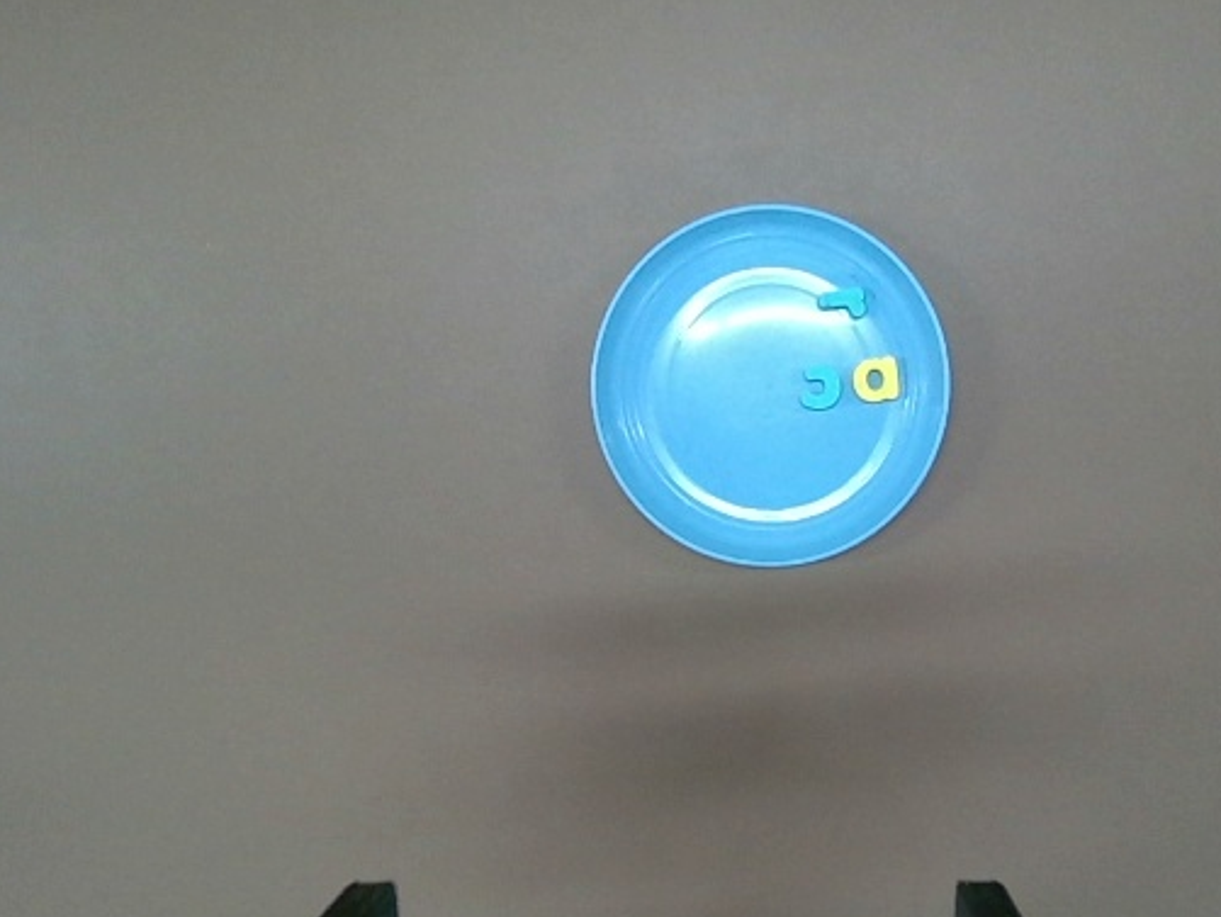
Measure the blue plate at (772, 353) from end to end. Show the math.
Physical span ≈ 19.7 cm
Opposite edges: (771, 207), (771, 565)
Span in the image = 565 − 207 = 358 px
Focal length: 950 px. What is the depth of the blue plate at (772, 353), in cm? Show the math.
Depth = focal length × physical span ÷ span in the image = 950 × 19.7 ÷ 358 = 52.3 cm
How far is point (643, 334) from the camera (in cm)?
52.9
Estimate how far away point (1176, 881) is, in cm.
58.5
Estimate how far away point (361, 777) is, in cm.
59.6
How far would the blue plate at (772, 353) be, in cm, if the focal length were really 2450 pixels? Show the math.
Depth = focal length × physical span ÷ span in the image = 2450 × 19.7 ÷ 358 = 134.8 cm
